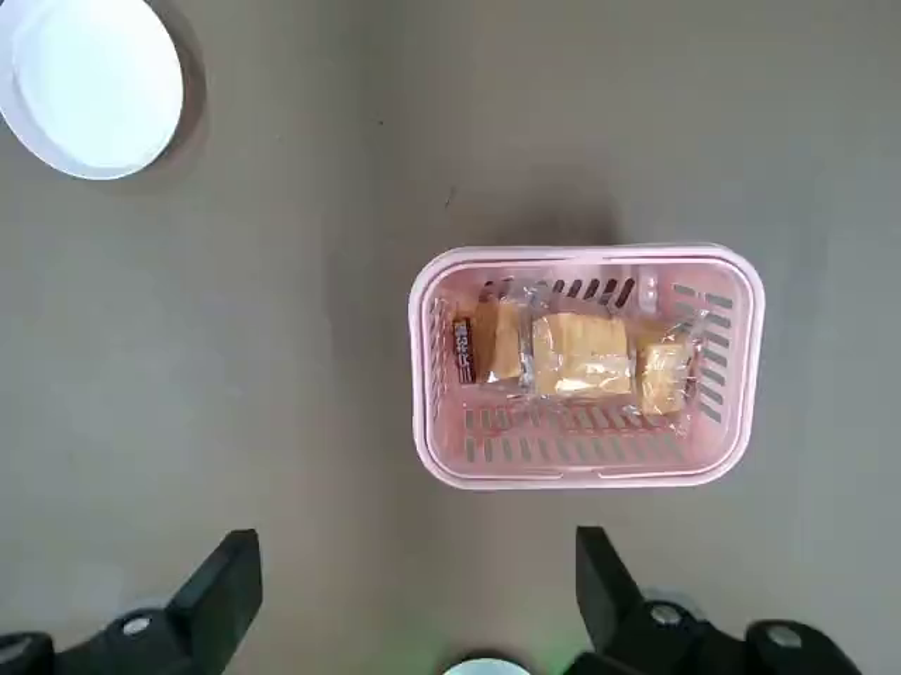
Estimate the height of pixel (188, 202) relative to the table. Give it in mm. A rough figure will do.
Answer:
0
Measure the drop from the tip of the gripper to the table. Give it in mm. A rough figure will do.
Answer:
425
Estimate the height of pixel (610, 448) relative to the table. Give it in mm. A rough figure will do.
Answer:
98
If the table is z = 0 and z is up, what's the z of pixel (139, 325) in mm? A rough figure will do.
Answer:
0
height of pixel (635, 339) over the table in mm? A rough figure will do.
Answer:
88
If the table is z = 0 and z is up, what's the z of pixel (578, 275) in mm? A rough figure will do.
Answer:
44
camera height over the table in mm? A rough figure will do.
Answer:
564
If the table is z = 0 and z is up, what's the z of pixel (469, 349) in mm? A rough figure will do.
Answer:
71
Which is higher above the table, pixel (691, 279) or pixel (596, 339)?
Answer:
pixel (596, 339)
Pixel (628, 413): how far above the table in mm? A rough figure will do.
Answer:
63
